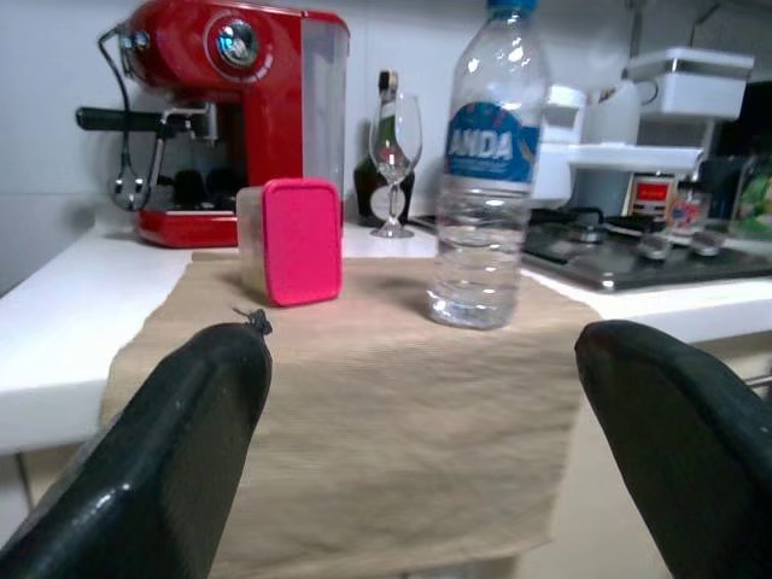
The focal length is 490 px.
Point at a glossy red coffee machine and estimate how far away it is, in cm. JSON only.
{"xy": [229, 107], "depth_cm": 58.4}
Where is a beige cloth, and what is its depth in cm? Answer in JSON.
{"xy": [362, 409], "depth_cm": 29.6}
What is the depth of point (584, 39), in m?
0.931
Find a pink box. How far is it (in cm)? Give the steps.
Position in the image: (296, 243)
Edges: (287, 178), (293, 306)
Span in the image = √((293 − 287)² + (306 − 178)²) = 128 px
True span ≈ 9.0 cm
Depth = focal length × true span / span in the image = 490 × 9.0 / 128 = 34.5 cm
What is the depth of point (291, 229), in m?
0.347
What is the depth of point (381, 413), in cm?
30.2
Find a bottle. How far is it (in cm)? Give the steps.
Position in the image: (489, 163)
Edges: (444, 156), (534, 168)
Span in the image = √((534 − 444)² + (168 − 156)²) = 91 px
True span ≈ 5.6 cm
Depth = focal length × true span / span in the image = 490 × 5.6 / 91 = 30.2 cm
